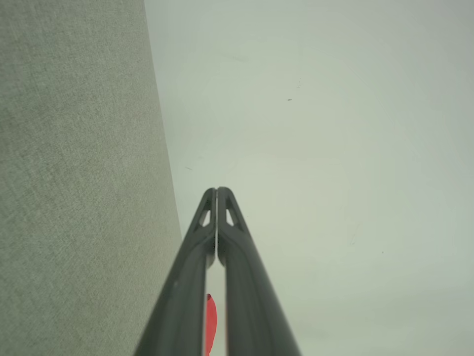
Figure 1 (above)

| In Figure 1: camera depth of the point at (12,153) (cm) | 12.8 |
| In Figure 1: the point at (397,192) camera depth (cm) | 60.2 |
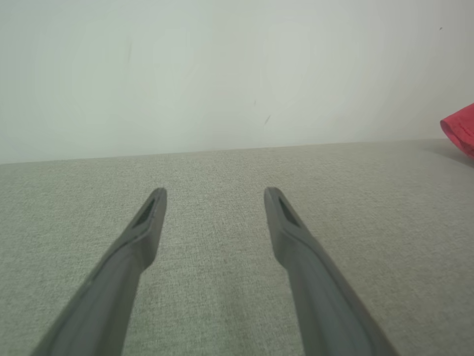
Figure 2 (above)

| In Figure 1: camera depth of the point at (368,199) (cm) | 60.8 |
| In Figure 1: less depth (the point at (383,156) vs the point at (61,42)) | point at (61,42) |
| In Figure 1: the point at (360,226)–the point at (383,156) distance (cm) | 18.9 |
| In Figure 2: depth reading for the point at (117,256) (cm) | 6.9 |
